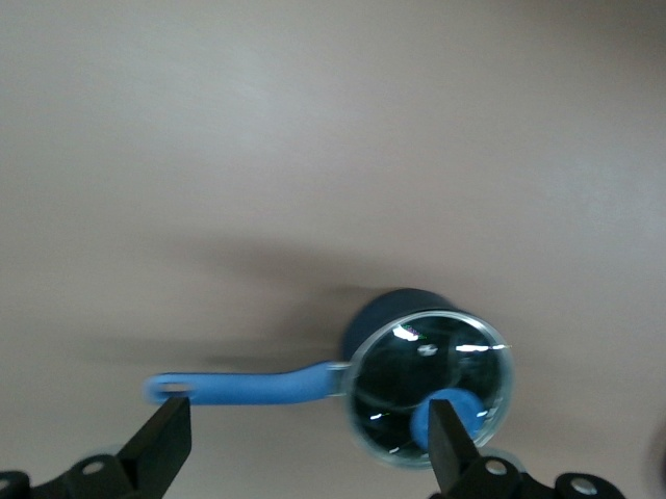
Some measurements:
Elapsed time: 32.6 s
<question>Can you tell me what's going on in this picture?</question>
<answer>A small pan-like item with a clear lid and a blue handle sits on a plain pale surface, with two black gripper fingers reaching in from the bottom edge.</answer>
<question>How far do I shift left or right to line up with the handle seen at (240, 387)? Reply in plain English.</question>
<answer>My estimate is 74 mm to the left.</answer>
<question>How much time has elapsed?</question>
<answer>The elapsed time is 32.6 seconds.</answer>
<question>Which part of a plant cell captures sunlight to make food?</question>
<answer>The chloroplast</answer>
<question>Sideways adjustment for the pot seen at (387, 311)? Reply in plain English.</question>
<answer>For the pot seen at (387, 311): 62 mm to the right.</answer>
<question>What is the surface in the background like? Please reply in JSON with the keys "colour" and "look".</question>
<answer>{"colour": "greyish beige", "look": "smooth and plain"}</answer>
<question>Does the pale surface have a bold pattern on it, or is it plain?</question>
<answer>It looks plain, with no bold pattern, only soft shadows and patches of light.</answer>
